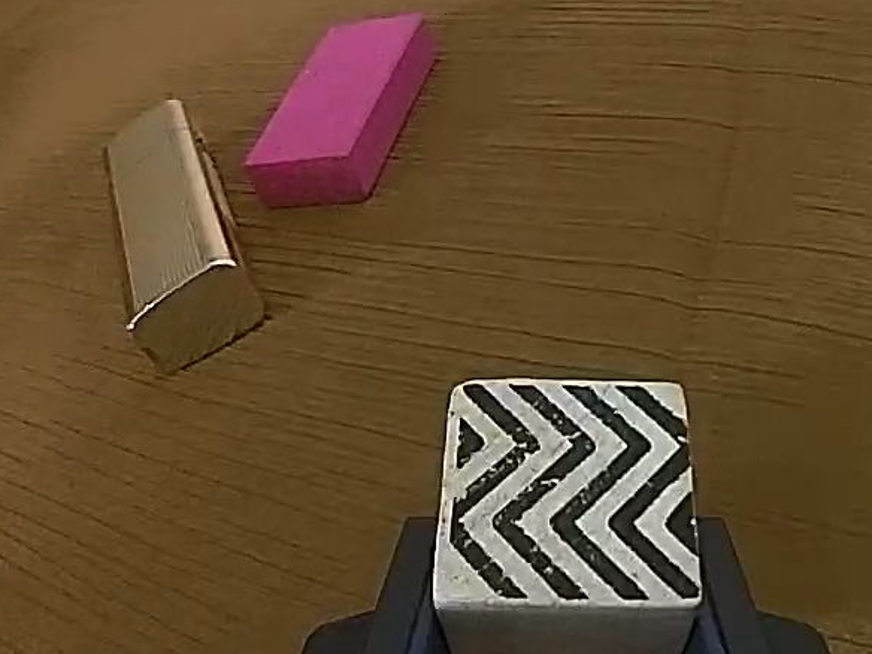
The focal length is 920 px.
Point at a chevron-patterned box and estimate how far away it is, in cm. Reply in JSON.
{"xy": [569, 539], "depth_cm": 10.2}
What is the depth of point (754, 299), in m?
0.189
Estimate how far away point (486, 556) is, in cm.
10.0
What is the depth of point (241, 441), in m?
0.188
